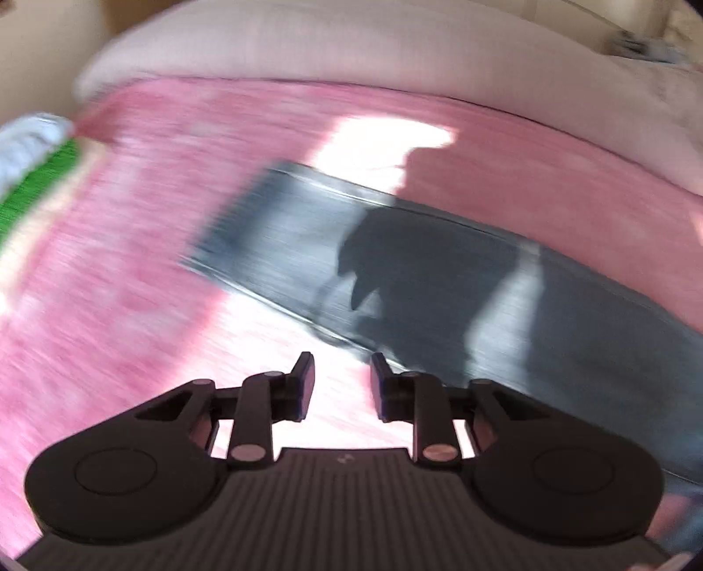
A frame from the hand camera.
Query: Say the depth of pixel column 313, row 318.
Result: Its depth is about 24.9 centimeters.
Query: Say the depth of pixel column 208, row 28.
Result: Its depth is about 38.9 centimeters.
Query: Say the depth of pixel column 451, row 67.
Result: Its depth is about 39.4 centimeters.
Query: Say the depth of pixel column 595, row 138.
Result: Its depth is about 40.7 centimeters.
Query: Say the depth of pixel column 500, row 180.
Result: Its depth is about 35.3 centimeters.
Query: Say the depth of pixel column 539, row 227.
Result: Its depth is about 32.1 centimeters.
